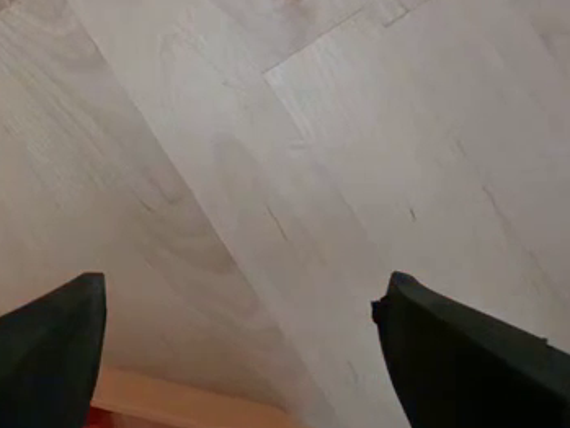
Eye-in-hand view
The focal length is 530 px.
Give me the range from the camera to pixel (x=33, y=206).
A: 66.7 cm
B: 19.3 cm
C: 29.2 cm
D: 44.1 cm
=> B: 19.3 cm
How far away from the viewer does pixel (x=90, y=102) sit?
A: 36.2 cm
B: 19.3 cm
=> B: 19.3 cm
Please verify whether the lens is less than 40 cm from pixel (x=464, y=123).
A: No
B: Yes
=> B: Yes
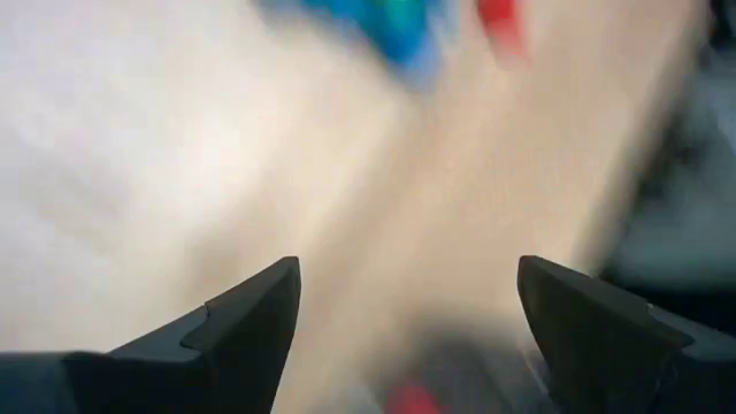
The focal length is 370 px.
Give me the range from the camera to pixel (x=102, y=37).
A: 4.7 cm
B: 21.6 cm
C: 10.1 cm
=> B: 21.6 cm
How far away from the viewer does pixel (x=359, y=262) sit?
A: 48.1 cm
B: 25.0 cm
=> B: 25.0 cm
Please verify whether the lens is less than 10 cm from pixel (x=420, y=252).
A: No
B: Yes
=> A: No
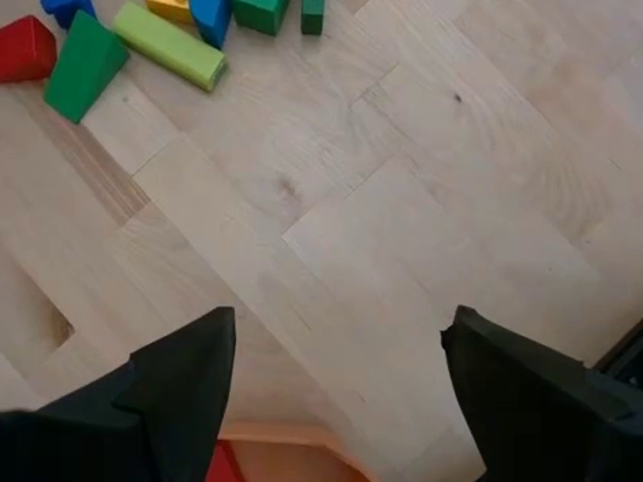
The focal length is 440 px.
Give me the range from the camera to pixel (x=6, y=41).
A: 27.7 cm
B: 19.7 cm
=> A: 27.7 cm
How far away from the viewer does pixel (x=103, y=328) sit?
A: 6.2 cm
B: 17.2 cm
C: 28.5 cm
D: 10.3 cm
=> C: 28.5 cm
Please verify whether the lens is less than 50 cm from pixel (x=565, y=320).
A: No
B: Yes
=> B: Yes
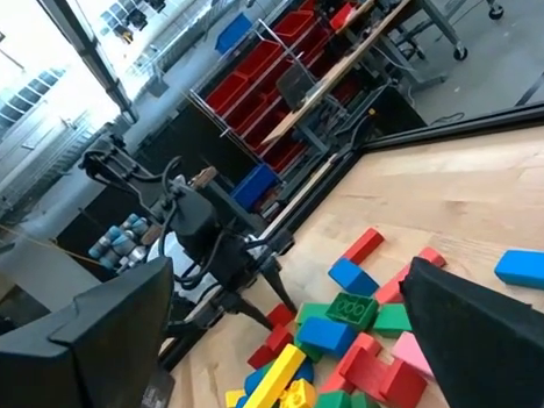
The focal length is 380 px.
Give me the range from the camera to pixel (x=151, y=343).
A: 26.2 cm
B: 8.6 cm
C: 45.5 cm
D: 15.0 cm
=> B: 8.6 cm
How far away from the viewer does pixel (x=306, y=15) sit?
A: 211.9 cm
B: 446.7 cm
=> B: 446.7 cm
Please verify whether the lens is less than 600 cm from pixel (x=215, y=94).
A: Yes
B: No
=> A: Yes
